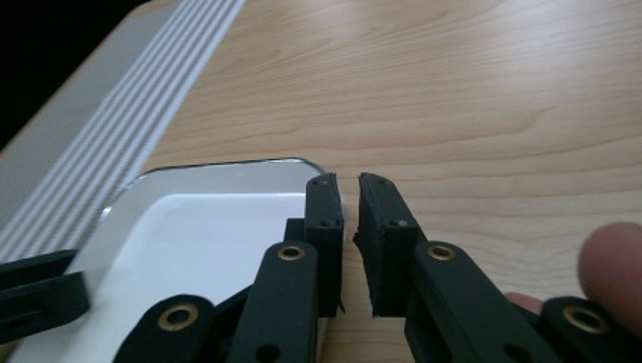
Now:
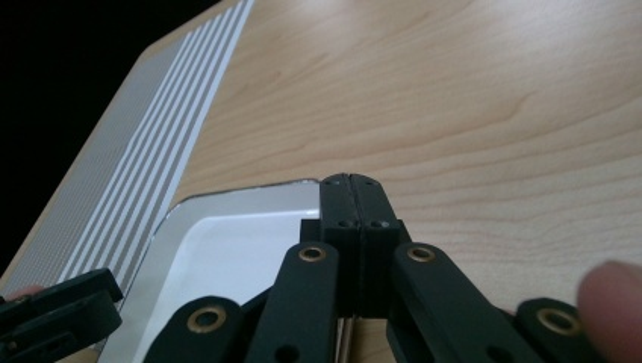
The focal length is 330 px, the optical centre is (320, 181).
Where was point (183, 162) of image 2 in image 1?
[160, 130]
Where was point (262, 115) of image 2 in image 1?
[254, 92]
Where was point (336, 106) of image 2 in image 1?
[336, 93]
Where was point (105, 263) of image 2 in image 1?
[53, 230]
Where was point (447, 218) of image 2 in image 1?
[444, 227]
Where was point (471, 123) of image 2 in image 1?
[481, 130]
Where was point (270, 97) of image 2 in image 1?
[265, 74]
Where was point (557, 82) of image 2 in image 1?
[577, 100]
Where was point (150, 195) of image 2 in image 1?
[118, 160]
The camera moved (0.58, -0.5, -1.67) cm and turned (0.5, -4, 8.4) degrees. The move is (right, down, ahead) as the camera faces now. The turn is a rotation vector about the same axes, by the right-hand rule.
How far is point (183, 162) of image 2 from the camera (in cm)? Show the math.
In image 1: (160, 130)
Lens distortion: small
Corrected for the turn = (160, 130) rotated by (-0.5, 4, -8.4) degrees = (182, 156)
Disparity in y = 156 - 162 = -6 px, too small to triangulate
Estimated depth: about 31.4 cm
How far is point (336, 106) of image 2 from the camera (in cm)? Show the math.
In image 1: (336, 93)
Lens distortion: small
Corrected for the turn = (336, 93) rotated by (-0.5, 4, -8.4) degrees = (346, 93)
Disparity in y = 93 - 106 = -13 px
Pixels from centre = 93 - 181 = -88 px
Depth = (focal length * move down - pixels from centre * move ahead) / disparity = (330 * (-0.5) - (-88) * (-1.67)) / (-13) = (-165 - 146.96) / (-13) = -311.96 / (-13) = 24.0 cm
